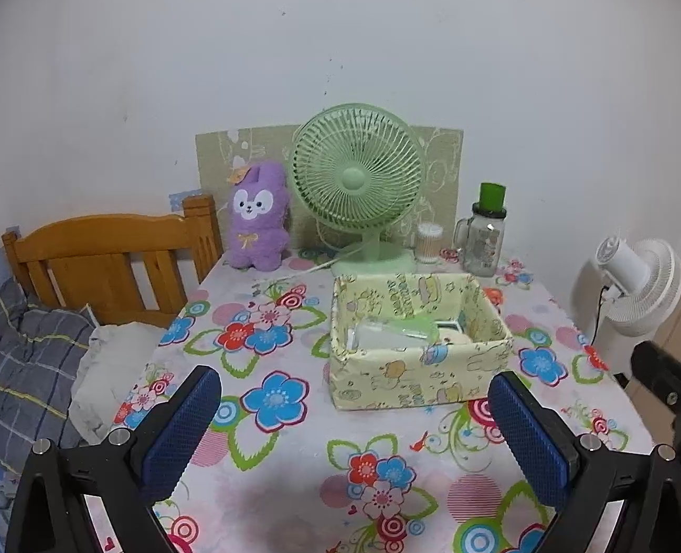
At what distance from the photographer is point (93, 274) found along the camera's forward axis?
761 millimetres

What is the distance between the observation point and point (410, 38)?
524mm

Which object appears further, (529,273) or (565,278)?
(565,278)

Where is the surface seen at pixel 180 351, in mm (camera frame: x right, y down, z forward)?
(-245, 115, 442)

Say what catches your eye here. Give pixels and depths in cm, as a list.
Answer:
- green desk fan [357,183]: 46.6 cm
- wooden bed headboard [107,267]: 75.2 cm
- cotton-swab jar [427,244]: 66.4 cm
- pale yellow cartoon-print box [417,382]: 32.3 cm
- purple plush [257,225]: 62.9 cm
- green lid [492,196]: 54.9 cm

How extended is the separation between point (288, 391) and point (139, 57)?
79.6 centimetres

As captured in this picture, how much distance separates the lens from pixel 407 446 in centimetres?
30.7

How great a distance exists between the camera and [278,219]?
64.4 centimetres

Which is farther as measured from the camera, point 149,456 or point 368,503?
point 368,503

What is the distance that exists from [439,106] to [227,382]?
0.65 m

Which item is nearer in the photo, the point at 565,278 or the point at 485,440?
the point at 485,440

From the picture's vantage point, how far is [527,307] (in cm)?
51.7

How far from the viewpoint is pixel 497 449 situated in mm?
288

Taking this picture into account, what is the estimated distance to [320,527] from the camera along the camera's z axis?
23.0cm

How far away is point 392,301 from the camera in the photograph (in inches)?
17.59

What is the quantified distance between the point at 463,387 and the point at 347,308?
0.19 m

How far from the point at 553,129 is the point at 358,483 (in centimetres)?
81.4

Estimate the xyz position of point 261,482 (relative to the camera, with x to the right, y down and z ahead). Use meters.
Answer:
(-0.082, 0.209, 0.272)
